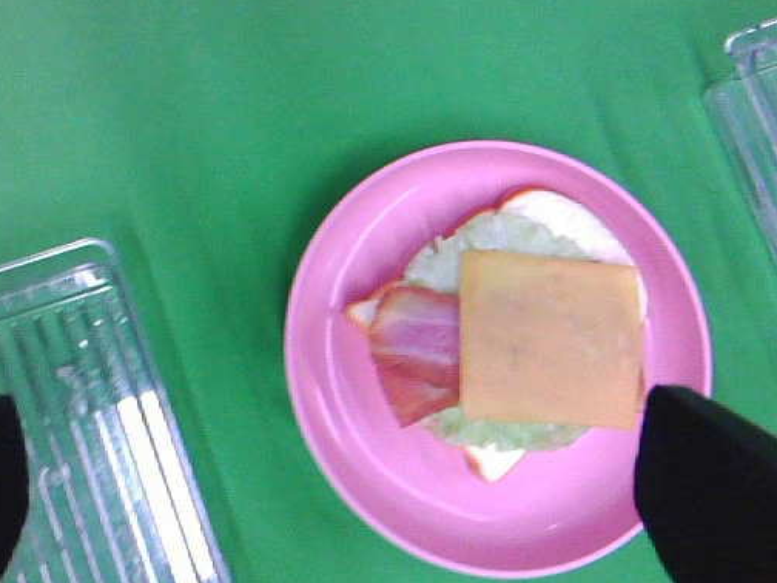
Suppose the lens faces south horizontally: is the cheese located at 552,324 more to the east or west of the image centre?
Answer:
west
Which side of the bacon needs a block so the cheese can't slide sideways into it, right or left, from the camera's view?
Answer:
right
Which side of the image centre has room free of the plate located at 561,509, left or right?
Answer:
left
